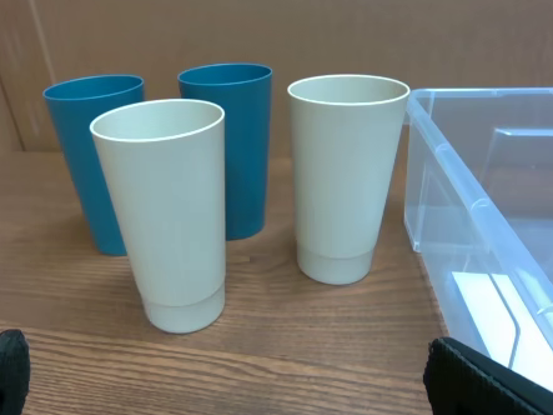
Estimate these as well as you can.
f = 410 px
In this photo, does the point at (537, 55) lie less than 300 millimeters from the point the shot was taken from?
No
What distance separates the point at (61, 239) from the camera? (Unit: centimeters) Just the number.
43.8
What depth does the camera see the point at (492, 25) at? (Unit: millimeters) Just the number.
512
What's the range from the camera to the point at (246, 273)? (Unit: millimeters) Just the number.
388
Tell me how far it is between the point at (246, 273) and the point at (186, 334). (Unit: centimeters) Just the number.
9.0
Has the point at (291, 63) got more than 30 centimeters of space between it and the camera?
Yes
